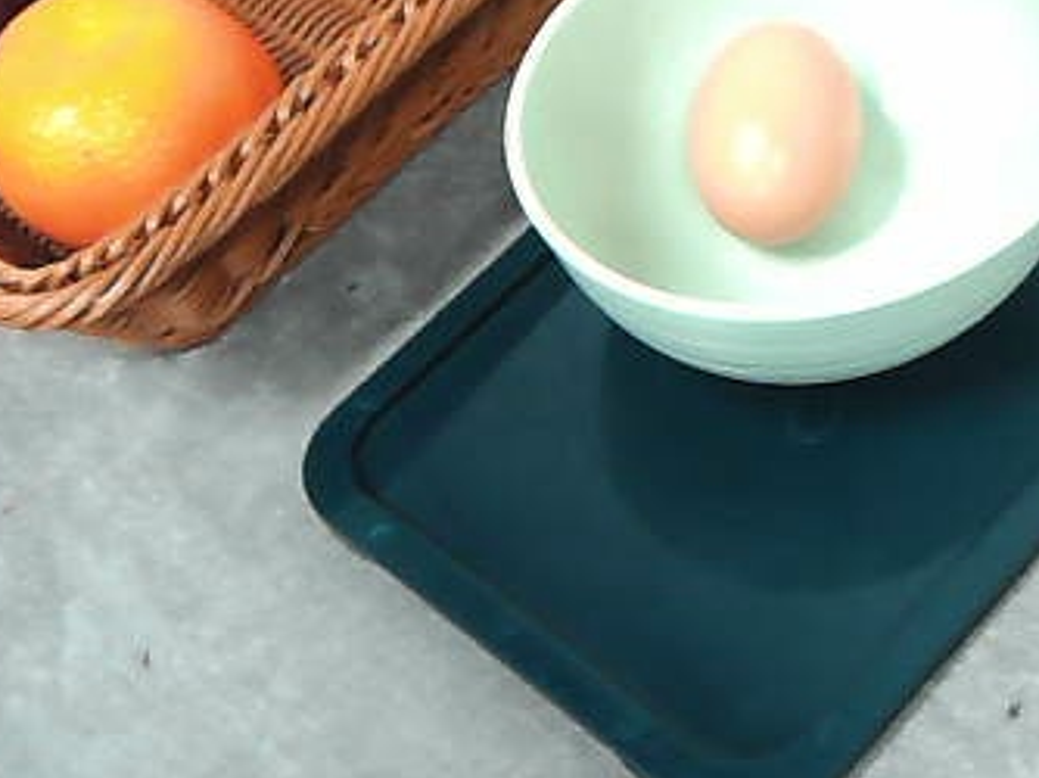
A case fits the egg at 776,110 snugly. Would there be room to spare if the bowl at 969,26 were put in it instead?
=> no
Pushing it toward the image centre, which direction does the tray at 735,571 go: right or left?
=> left
